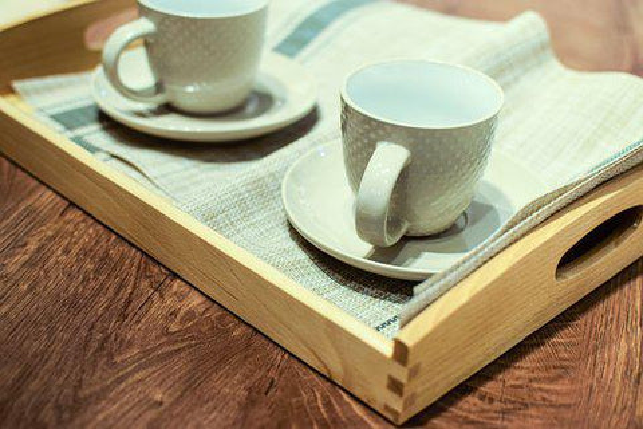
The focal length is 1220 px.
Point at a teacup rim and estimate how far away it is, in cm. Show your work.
Position in the image: (422, 126)
Edges: (340, 90), (504, 101)
Size in the image = sqrt((504 - 340)^2 + (101 - 90)^2) = 164 px
Physical size: about 8.6 cm
Depth = focal length * physical size / size in the image = 1220 * 8.6 / 164 = 64.0 cm
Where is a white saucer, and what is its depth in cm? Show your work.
Position in the image: (410, 256)
Edges: (287, 213), (531, 200)
Size in the image = sqrt((531 - 287)^2 + (213 - 200)^2) = 244 px
Physical size: about 13.8 cm
Depth = focal length * physical size / size in the image = 1220 * 13.8 / 244 = 69.0 cm
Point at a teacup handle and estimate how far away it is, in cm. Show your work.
Position in the image: (381, 196)
Edges: (374, 244), (387, 142)
Size in the image = sqrt((387 - 374)^2 + (244 - 142)^2) = 103 px
Physical size: about 5.1 cm
Depth = focal length * physical size / size in the image = 1220 * 5.1 / 103 = 60.4 cm
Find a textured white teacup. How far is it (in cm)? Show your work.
Position in the image: (415, 144)
Edges: (383, 246), (441, 63)
Size in the image = sqrt((441 - 383)^2 + (246 - 63)^2) = 192 px
Physical size: about 10.0 cm
Depth = focal length * physical size / size in the image = 1220 * 10.0 / 192 = 63.5 cm
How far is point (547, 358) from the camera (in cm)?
63.7
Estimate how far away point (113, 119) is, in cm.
82.3
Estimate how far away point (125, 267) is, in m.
0.691
